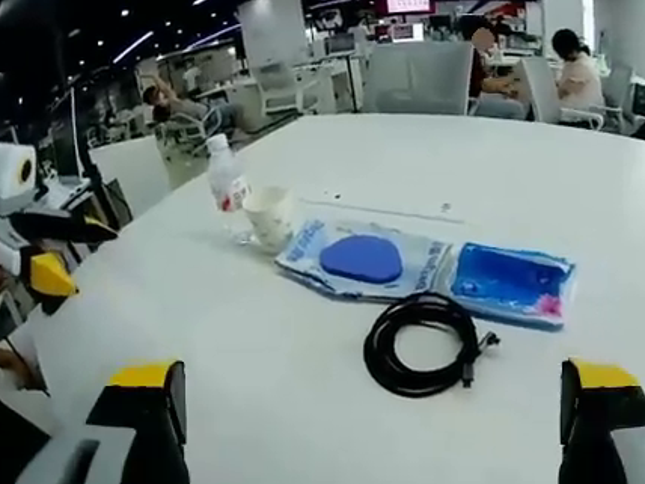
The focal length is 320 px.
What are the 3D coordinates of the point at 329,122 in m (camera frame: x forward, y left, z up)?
(1.075, -0.017, 0.420)

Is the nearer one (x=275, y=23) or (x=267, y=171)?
(x=267, y=171)

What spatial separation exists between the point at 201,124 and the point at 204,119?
0.071 metres

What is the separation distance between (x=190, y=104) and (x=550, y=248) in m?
4.207

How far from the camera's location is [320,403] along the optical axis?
279 millimetres

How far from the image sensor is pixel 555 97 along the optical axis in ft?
4.490

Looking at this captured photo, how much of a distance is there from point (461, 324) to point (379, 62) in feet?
3.832

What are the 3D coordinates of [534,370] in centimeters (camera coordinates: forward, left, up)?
(24.2, -19.9, -13.0)

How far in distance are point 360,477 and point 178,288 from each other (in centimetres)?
38.1

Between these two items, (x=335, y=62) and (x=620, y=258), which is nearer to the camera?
(x=620, y=258)

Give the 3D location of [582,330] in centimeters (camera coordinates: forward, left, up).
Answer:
(25.1, -27.5, -10.4)

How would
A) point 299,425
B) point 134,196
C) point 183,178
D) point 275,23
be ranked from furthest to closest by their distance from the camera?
point 275,23
point 183,178
point 134,196
point 299,425

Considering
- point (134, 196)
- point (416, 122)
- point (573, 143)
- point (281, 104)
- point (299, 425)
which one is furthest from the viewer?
point (281, 104)

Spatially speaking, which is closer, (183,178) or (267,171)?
(267,171)

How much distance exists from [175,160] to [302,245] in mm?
4407

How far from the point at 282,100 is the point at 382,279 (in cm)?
315.8

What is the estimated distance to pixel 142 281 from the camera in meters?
0.505

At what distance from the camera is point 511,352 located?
266mm

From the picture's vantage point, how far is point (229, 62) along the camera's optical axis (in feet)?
16.789

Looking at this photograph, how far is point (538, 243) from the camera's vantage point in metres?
0.378

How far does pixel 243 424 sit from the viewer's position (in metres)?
0.273

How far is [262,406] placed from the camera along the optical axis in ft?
0.940

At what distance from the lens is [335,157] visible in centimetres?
78.0
